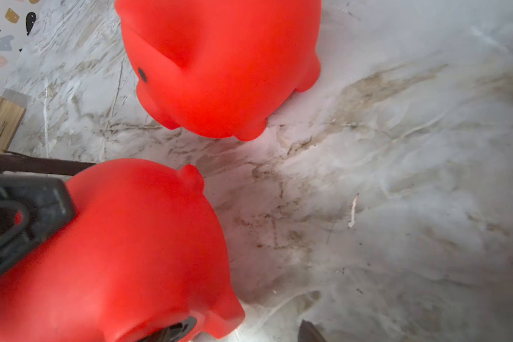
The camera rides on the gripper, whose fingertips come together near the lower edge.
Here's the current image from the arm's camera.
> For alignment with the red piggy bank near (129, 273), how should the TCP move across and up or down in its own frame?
Shift 3.9 cm to the left and 2.5 cm up.
